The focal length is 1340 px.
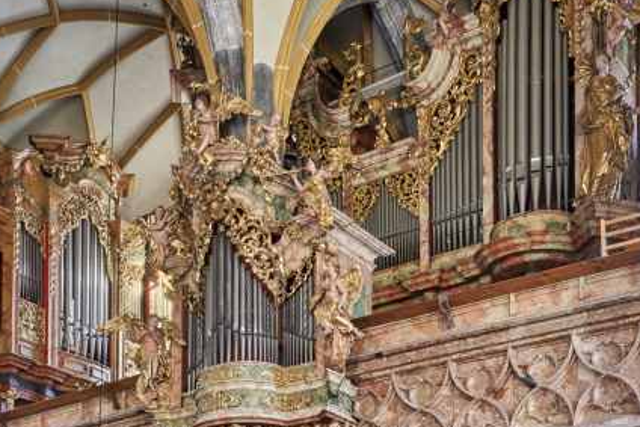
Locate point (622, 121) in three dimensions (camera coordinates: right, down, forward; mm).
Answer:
(2616, -796, 11570)

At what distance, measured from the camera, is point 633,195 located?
37.6ft

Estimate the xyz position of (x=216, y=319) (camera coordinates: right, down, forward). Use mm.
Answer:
(-884, 903, 11504)

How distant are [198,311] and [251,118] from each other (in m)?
1.84

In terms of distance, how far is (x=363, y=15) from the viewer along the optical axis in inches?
601

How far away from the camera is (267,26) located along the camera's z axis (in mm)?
12613

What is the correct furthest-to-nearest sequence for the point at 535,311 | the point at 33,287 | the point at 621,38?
the point at 33,287, the point at 621,38, the point at 535,311

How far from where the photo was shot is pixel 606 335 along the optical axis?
9823 millimetres

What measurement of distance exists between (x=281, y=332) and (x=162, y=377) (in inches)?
49.3

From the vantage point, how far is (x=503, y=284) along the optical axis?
414 inches

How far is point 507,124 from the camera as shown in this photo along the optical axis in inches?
486

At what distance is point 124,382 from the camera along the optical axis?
1276cm

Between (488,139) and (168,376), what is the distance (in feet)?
12.0

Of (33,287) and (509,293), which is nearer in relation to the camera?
(509,293)

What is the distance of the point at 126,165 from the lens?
18.4 m

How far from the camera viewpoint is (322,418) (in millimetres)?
10887

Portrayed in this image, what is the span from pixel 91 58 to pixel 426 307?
7.90 metres

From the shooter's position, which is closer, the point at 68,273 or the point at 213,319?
the point at 213,319

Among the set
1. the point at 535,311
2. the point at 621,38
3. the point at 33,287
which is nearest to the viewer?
the point at 535,311

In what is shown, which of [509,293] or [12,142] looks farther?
[12,142]

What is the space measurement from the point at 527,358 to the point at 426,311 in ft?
3.53

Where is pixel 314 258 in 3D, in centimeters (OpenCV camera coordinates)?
(-4, 39, 1143)

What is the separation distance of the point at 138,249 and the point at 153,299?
0.68m
